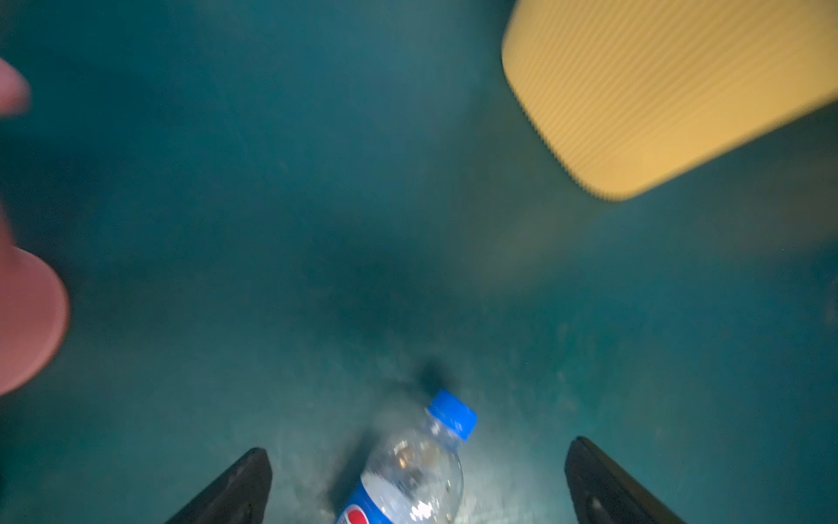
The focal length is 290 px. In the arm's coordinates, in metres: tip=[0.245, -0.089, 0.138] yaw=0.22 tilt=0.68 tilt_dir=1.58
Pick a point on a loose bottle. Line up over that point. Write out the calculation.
Loose bottle: at (413, 476)
Where the gripper would land: (381, 397)
Error right in the image ≈ 0.015 m
Error up in the image ≈ -0.033 m
Image right, in the arm's axes = (cos(yaw), sin(yaw)) = (cos(0.22), sin(0.22)) = (0.976, 0.218)
Image up, in the arm's axes = (-sin(yaw), cos(yaw)) = (-0.218, 0.976)
Move = error right * image right + error up * image up = 0.015 * (0.976, 0.218) + (-0.033) * (-0.218, 0.976) = (0.022, -0.029) m
Goal = tip + move = (0.245, -0.089) + (0.022, -0.029) = (0.267, -0.118) m
Distance to move = sqrt(0.022^2 + (-0.029)^2) = 0.036 m
Already lined up (within 0.02 m)? 0.036 >= 0.02, so no
